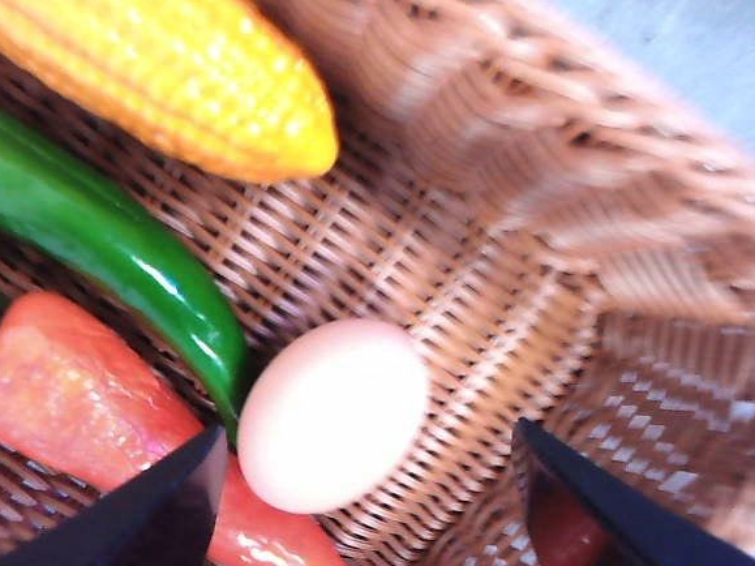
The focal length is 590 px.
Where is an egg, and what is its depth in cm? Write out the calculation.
Position in the image: (333, 416)
Opposite edges: (256, 492), (410, 338)
Size in the image = sqrt((410 - 256)^2 + (492 - 338)^2) = 218 px
Real size ≈ 5.8 cm
Distance = focal length * real size / size in the image = 590 * 5.8 / 218 = 15.7 cm
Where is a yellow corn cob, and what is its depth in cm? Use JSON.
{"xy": [167, 65], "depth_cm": 12.6}
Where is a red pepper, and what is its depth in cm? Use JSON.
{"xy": [86, 406], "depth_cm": 15.8}
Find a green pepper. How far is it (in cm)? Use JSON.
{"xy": [101, 256], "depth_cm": 15.3}
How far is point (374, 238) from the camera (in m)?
0.176
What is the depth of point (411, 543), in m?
0.203
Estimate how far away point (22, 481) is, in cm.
17.2
